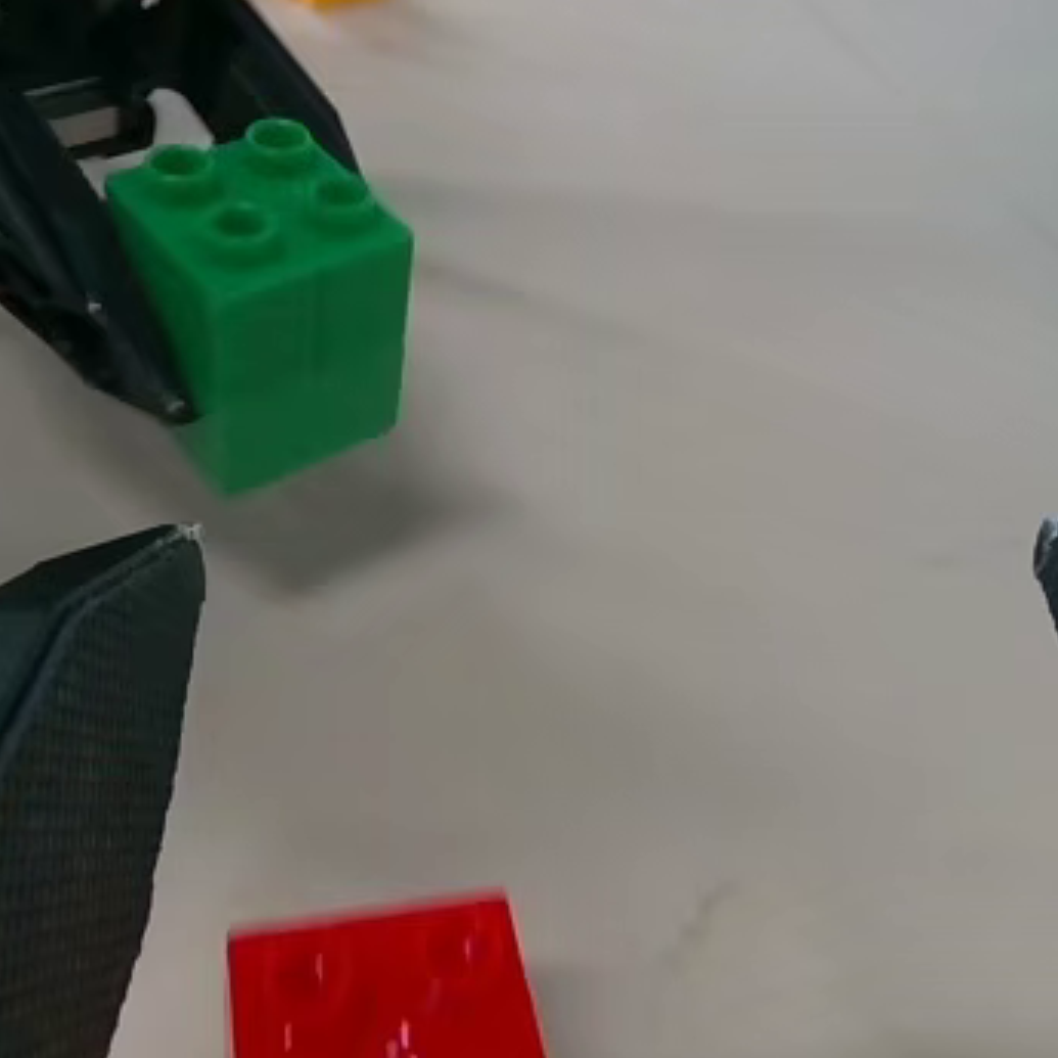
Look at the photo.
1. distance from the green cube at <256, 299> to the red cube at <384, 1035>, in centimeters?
approximately 9.0 cm
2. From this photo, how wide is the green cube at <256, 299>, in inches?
approximately 1.4 in
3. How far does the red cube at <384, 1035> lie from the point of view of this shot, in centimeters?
approximately 12.2 cm
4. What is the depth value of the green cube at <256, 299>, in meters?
approximately 0.159 m
